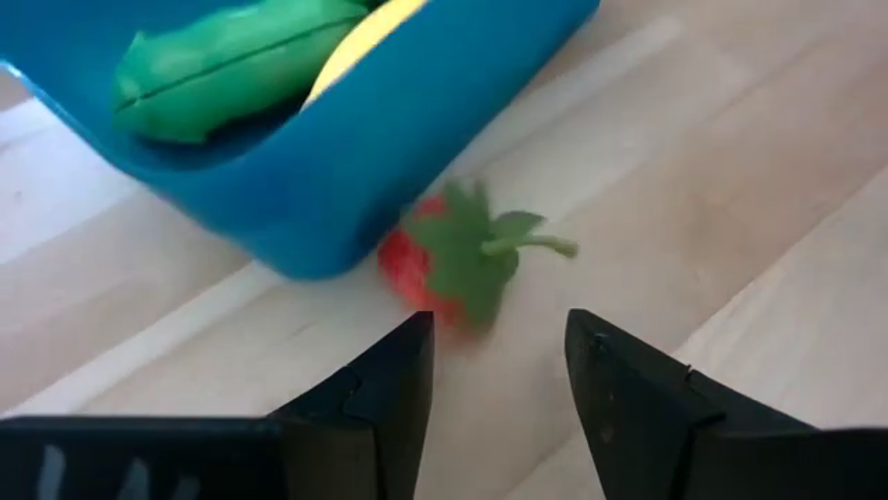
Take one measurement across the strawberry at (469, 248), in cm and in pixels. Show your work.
True size ~ 3.3 cm
Opposite edges: (430, 199), (503, 290)
Apparent size = sqrt((503 - 430)**2 + (290 - 199)**2) = 117 px
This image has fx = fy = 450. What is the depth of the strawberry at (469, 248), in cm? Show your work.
Distance = focal length * true size / apparent size = 450 * 3.3 / 117 = 12.7 cm
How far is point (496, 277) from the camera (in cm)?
12.6
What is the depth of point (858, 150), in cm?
14.8
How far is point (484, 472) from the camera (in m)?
0.110
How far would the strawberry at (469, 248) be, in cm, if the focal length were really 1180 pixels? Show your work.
Distance = focal length * true size / apparent size = 1180 * 3.3 / 117 = 33.3 cm
